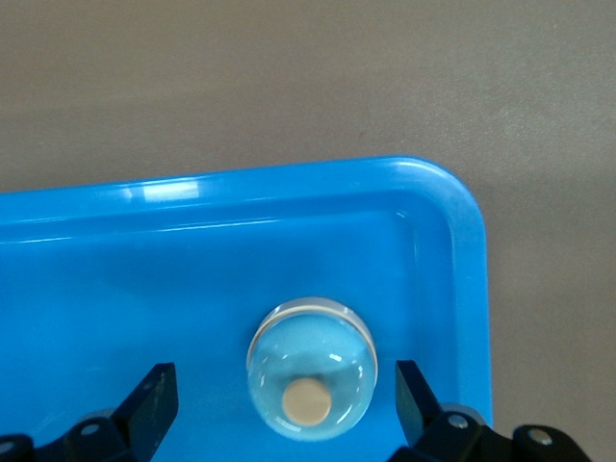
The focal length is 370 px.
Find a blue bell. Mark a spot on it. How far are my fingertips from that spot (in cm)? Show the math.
Where the fingertips would meet: at (285, 368), depth ≈ 16.4 cm
Blue bell: at (310, 369), depth ≈ 15.5 cm
Ahead = object depth - fingertip depth = 15.5 - 16.4 = -0.9 cm
Right of the fingertips ≈ 1.1 cm
Down from the fingertips ≈ -0.3 cm
Straight-line distance = √(ahead² + right² + down²) = √((-0.9)² + 1.1² + (-0.3)²) = 1.5 cm
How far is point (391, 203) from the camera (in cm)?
17.0
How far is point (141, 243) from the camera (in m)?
0.193
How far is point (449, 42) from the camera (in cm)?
17.3
